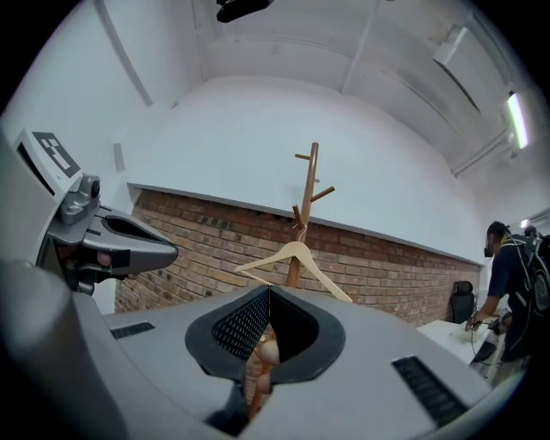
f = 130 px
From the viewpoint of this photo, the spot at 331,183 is 68.9 cm away.
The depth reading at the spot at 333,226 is 68.9 cm.
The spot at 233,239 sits 72.2 cm from the camera.
